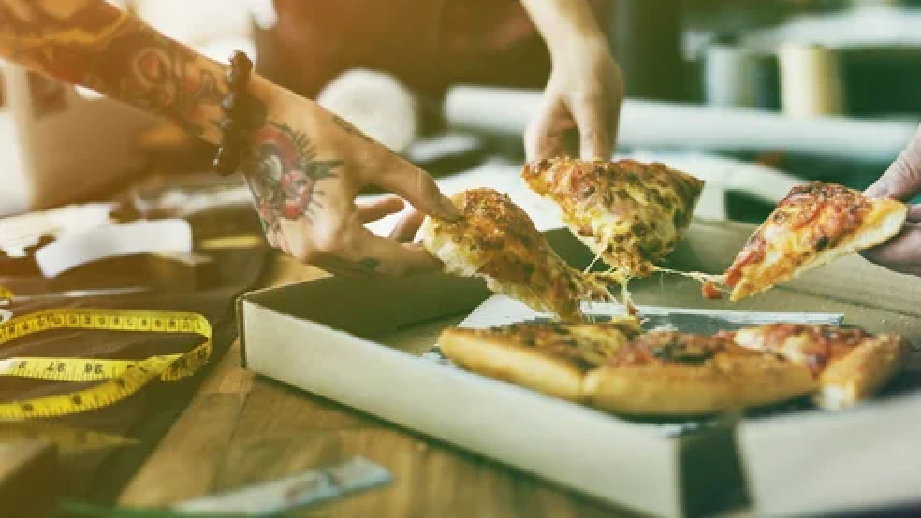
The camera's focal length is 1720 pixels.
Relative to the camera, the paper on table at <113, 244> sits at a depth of 1.43m.
